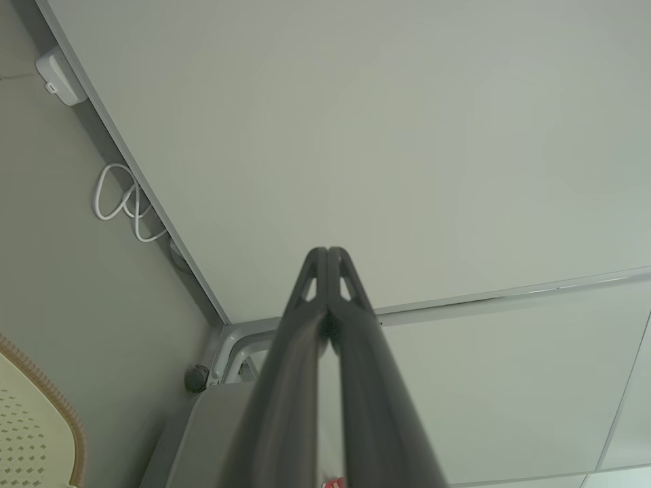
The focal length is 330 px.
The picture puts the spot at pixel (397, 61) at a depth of 561mm.
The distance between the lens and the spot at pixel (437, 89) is 581mm.
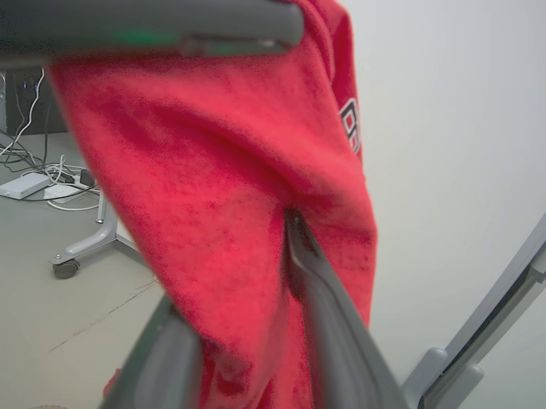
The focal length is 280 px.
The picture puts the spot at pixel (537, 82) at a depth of 450mm.
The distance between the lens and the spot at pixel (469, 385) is 615mm.
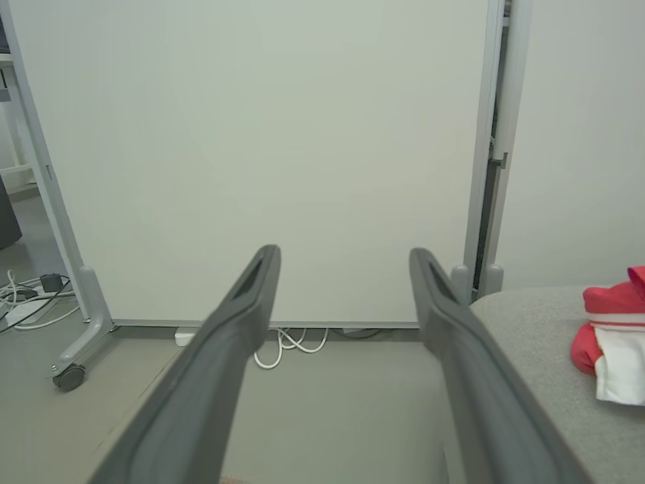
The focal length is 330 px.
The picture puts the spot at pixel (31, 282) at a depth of 1307mm.
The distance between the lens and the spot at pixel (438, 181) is 684mm.
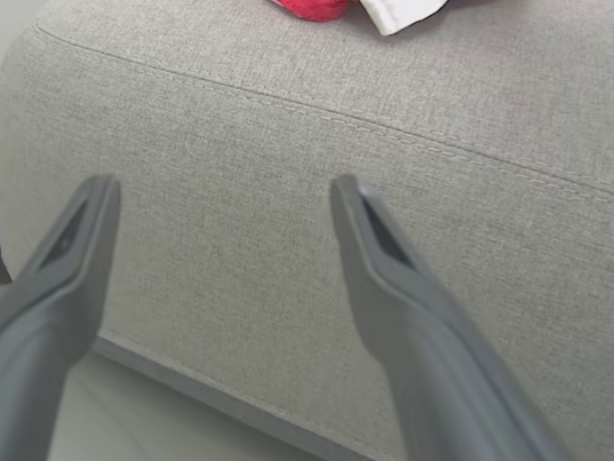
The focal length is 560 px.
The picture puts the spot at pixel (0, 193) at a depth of 375mm.
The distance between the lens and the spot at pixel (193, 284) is 343mm.
